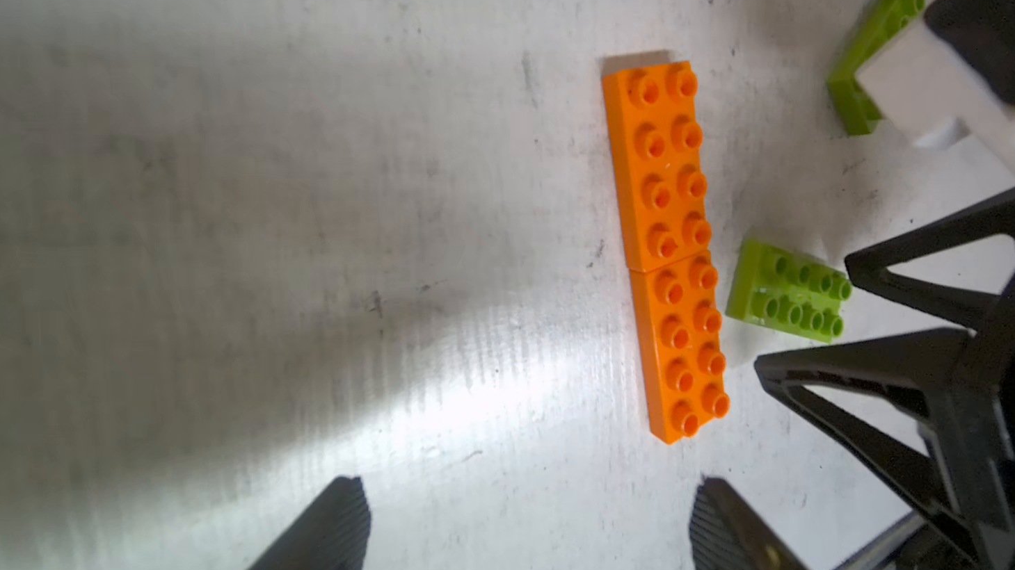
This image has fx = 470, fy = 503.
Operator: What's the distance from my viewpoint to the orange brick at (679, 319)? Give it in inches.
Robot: It's roughly 6.6in from the lens.
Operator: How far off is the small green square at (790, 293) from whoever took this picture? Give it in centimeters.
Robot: 19.5cm, roughly.
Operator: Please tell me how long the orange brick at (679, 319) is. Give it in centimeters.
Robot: I'd guess 6.1cm.
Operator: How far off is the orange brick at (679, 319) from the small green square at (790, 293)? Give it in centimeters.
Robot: 6.2cm
